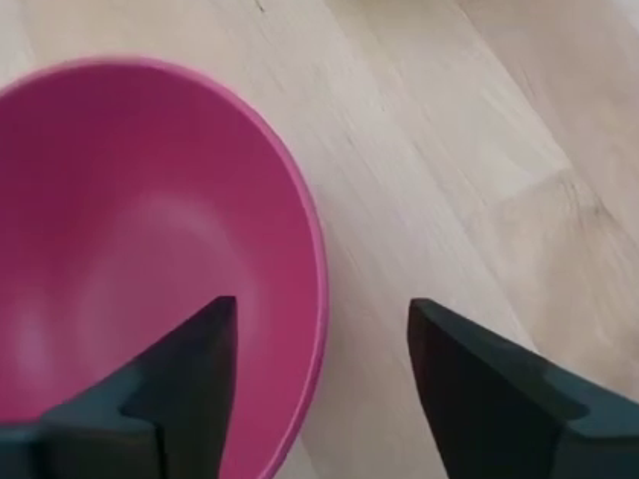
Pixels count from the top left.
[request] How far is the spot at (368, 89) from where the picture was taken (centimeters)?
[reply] That's 21 centimeters.
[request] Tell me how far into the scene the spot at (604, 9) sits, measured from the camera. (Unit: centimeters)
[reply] About 20 centimeters.
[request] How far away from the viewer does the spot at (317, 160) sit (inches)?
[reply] 8 inches.
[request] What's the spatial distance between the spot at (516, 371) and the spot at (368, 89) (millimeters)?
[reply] That's roughly 163 millimeters.
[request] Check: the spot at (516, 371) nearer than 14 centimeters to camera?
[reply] yes
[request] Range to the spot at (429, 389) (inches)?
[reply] That's 4 inches.
